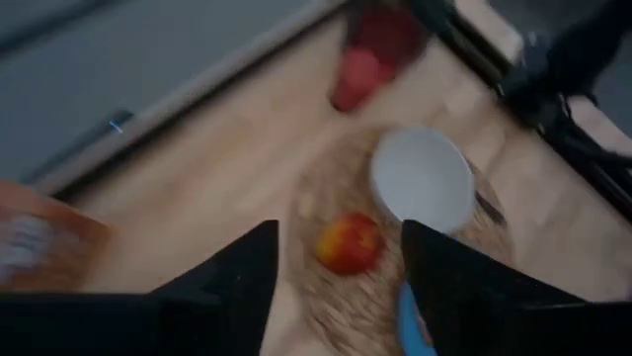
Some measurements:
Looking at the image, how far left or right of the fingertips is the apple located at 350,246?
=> Around 0.025m to the right.
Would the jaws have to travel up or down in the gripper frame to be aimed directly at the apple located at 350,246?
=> Move down.
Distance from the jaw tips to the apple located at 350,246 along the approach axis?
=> I'd say 0.219m.
